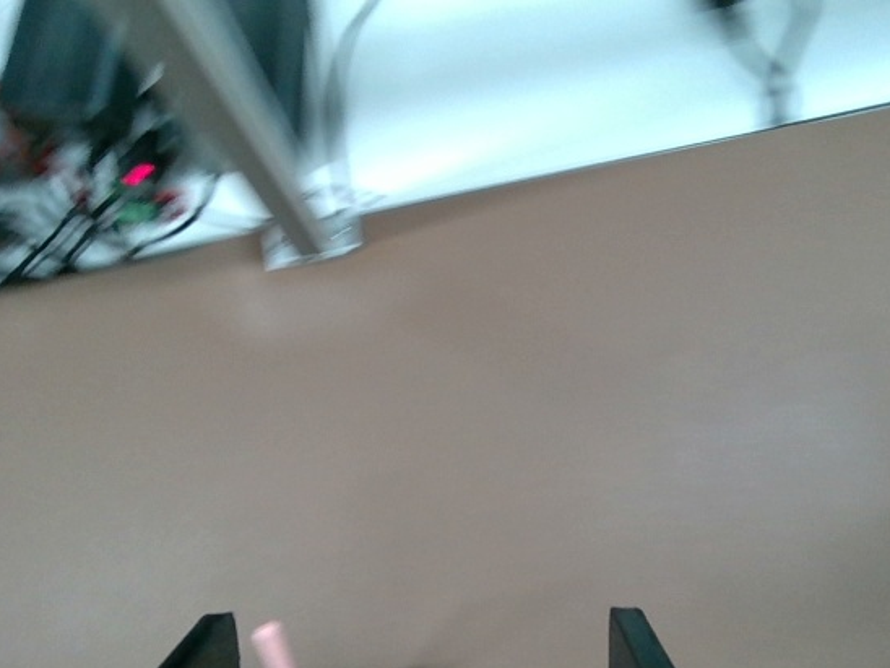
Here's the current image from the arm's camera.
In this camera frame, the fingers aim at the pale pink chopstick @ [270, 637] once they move down.
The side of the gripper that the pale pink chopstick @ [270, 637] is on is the left.
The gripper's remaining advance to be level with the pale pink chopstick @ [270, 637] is 17.3cm.
